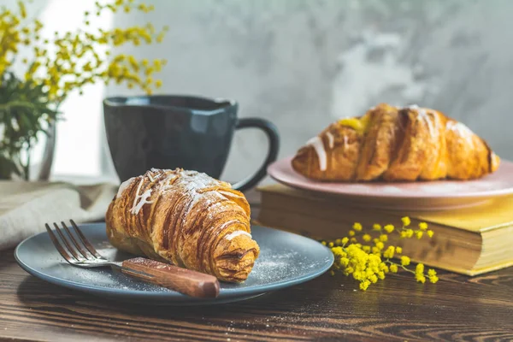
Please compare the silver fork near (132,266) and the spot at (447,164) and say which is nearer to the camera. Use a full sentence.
Between the silver fork near (132,266) and the spot at (447,164), the one that comes first in depth is the silver fork near (132,266).

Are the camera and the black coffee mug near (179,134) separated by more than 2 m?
no

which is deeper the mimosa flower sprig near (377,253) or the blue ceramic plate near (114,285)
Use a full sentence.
Between the mimosa flower sprig near (377,253) and the blue ceramic plate near (114,285), the more distant from the lens is the mimosa flower sprig.

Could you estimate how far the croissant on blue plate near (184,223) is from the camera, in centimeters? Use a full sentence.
The camera is separated from the croissant on blue plate near (184,223) by 64.7 cm.

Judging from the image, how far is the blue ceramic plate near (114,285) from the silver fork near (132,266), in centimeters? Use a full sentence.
The blue ceramic plate near (114,285) and the silver fork near (132,266) sit about 1.6 cm from each other.

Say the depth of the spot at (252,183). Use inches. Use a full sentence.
The z-distance from the camera to the spot at (252,183) is 35.0 in.

